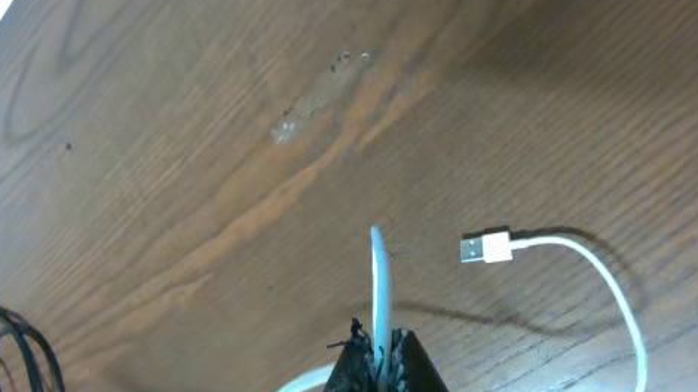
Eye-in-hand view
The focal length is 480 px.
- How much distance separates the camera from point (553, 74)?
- roughly 23.1 centimetres
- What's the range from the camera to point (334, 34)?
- roughly 29.2 centimetres
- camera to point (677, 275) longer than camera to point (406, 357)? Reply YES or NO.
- YES
